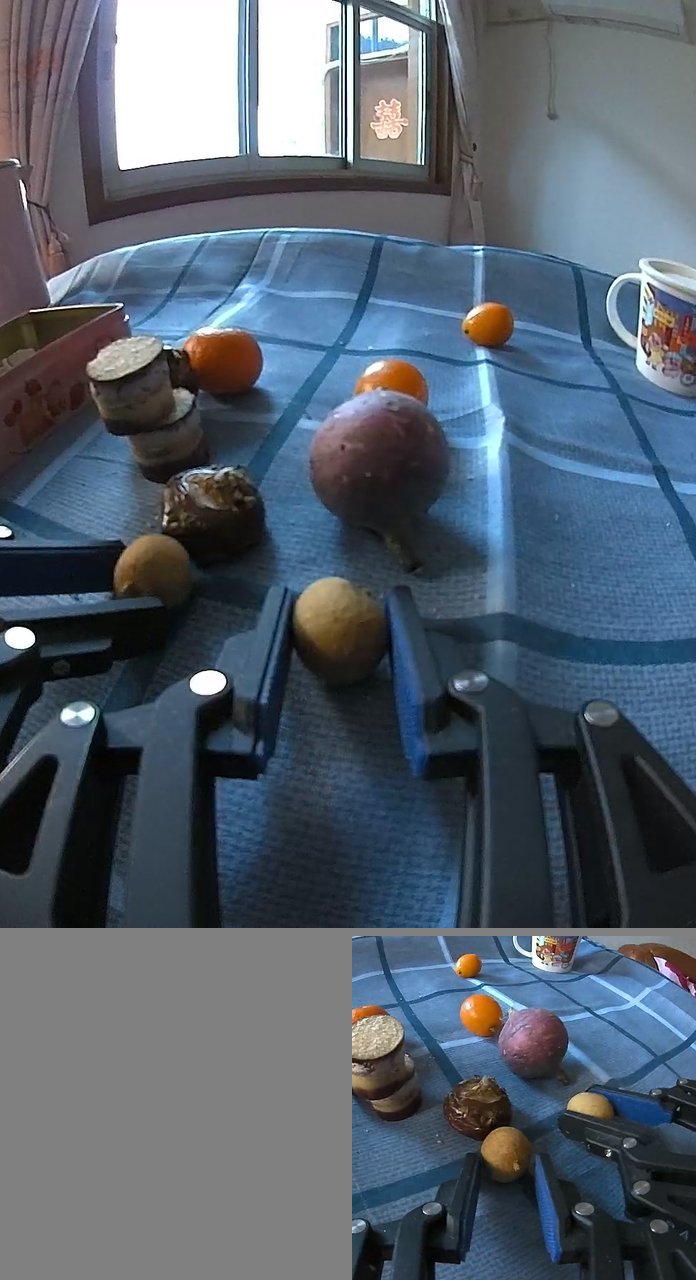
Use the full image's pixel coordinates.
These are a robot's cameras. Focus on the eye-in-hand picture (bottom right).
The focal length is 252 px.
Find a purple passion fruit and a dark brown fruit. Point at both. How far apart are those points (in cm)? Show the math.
Purple passion fruit: pixel (533, 1048), depth: about 15.2 cm
Dark brown fruit: pixel (477, 1108), depth: about 13.1 cm
Offset in the image plane: about 4.8 cm
Depth offset = 15.2 - 13.1 = 2.1 cm
Distance = sqrt(offset in the image plane^2 + depth offset^2) = sqrt(4.8^2 + 2.1^2) = 5.2 cm
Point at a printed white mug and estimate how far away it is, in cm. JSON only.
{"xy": [553, 941], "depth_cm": 34.9}
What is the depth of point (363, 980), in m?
0.28
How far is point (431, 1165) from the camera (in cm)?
12.5
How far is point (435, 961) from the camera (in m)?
0.34
